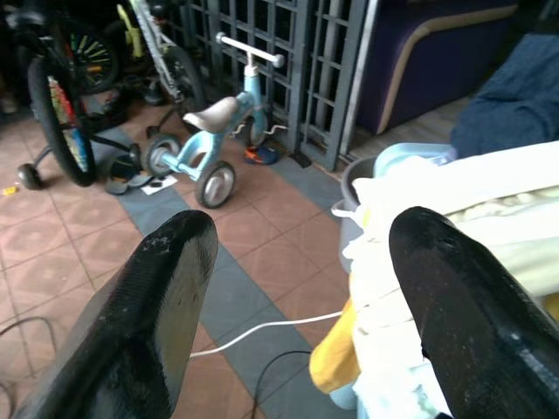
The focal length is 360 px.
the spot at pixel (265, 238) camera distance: 1.151 metres
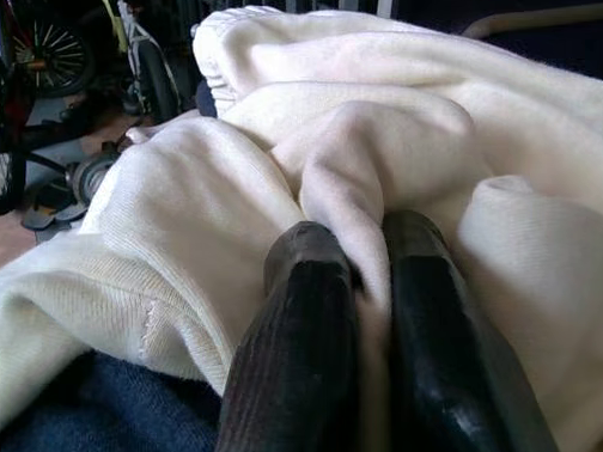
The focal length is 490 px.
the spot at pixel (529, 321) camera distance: 0.077 metres
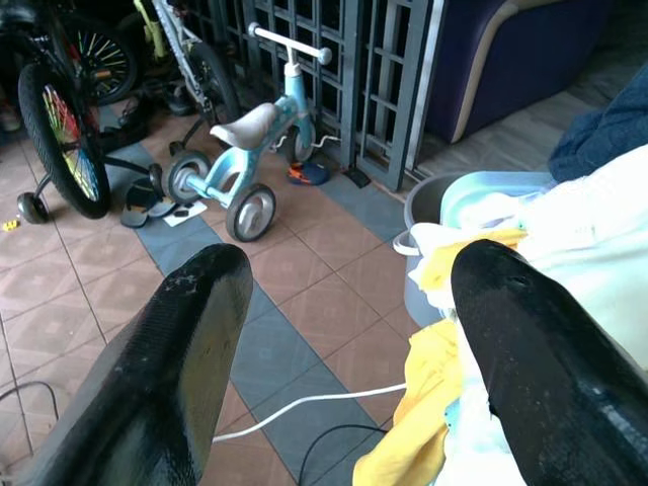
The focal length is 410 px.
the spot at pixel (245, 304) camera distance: 0.103 metres
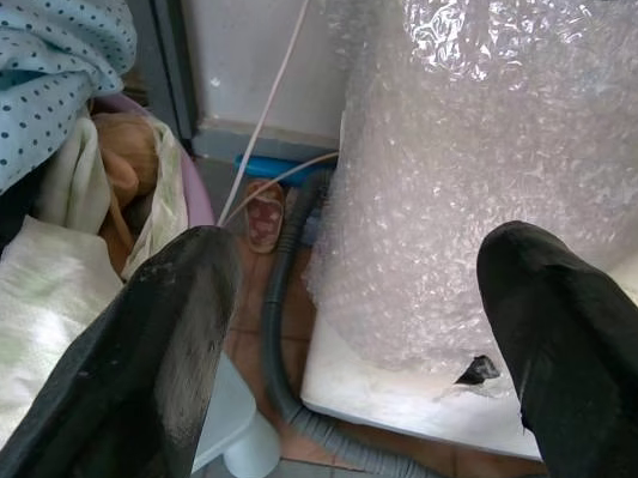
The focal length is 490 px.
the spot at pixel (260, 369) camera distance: 0.824 metres
